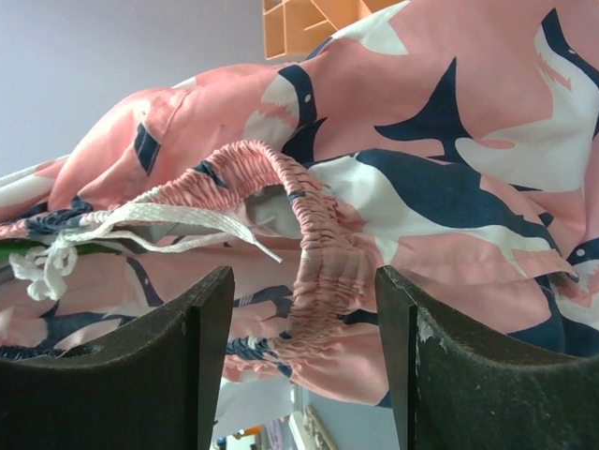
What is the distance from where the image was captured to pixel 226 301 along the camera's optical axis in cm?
13.0

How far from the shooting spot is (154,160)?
174mm

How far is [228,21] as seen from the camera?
67.6cm

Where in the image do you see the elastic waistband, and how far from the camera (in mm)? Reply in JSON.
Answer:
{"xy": [321, 254], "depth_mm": 140}

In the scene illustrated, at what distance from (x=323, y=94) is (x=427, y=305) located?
0.106m

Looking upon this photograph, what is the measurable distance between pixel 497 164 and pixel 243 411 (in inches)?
39.77

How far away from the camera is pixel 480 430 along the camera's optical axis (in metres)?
0.061

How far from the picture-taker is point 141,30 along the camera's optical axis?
63.4cm

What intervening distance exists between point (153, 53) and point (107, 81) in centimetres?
8.3

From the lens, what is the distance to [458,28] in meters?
0.178

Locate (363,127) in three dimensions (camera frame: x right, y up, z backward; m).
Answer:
(0.029, 0.044, -0.183)

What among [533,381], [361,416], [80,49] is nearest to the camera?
[533,381]

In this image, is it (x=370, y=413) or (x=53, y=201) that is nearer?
(x=53, y=201)

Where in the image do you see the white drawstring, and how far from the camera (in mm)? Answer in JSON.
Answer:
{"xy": [138, 220], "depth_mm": 161}

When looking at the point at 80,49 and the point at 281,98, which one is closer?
the point at 281,98

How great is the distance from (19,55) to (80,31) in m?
0.091

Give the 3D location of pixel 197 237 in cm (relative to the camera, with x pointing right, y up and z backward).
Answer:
(-4.4, -0.6, -17.7)

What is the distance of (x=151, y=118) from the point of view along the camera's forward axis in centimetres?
17.1

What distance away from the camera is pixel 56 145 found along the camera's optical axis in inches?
24.88
